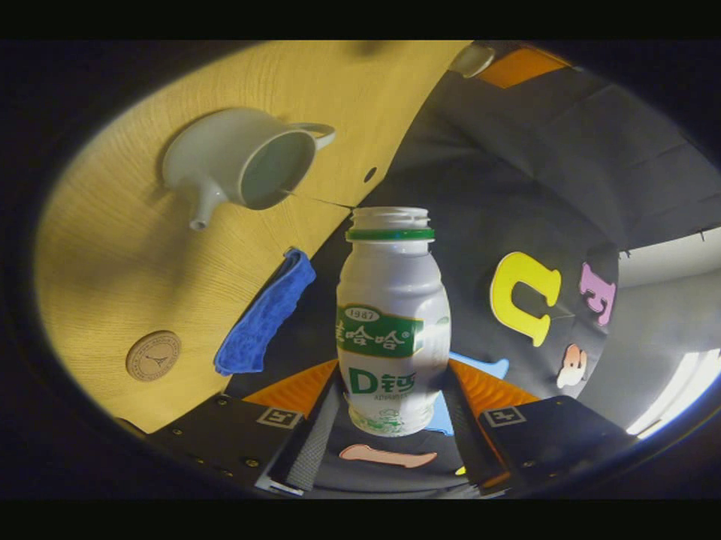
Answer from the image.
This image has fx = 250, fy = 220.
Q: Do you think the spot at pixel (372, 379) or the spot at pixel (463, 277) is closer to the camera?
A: spot at pixel (372, 379)
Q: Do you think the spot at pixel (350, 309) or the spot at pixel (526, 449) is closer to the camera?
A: spot at pixel (526, 449)
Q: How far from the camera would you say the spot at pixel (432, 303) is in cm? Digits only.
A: 10
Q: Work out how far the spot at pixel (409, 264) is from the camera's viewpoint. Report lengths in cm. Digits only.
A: 10
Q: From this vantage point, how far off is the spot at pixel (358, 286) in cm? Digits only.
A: 10
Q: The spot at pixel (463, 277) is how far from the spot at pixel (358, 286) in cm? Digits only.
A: 55
